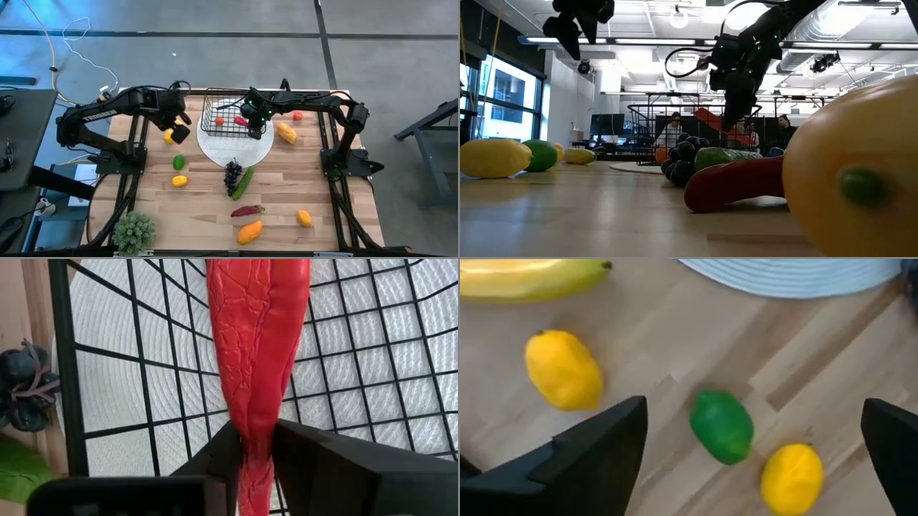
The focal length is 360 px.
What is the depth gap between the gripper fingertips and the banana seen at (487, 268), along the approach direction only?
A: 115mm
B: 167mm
B
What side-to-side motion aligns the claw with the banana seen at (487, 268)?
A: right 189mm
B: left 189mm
B
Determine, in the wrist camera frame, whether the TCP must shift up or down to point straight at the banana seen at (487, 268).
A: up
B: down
A
